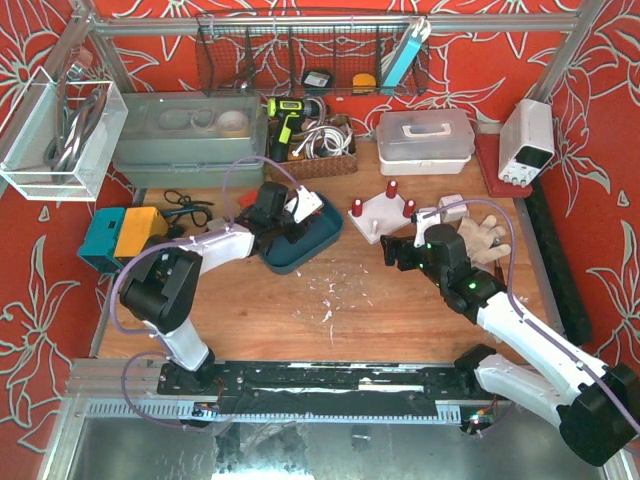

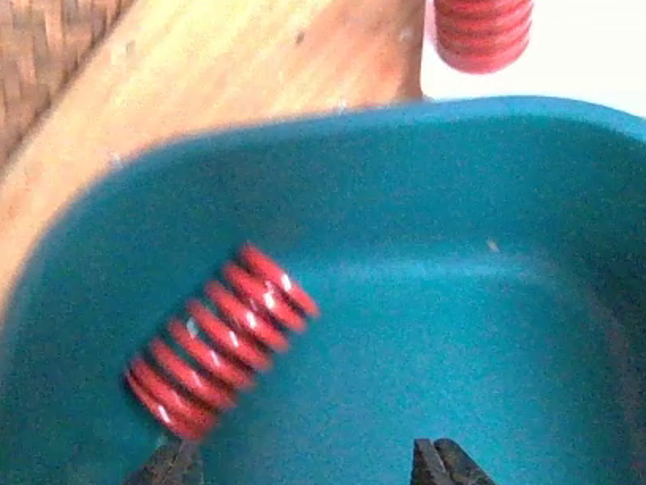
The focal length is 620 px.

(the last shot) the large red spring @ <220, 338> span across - 2.7 centimetres
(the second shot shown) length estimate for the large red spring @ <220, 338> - 5.2 centimetres
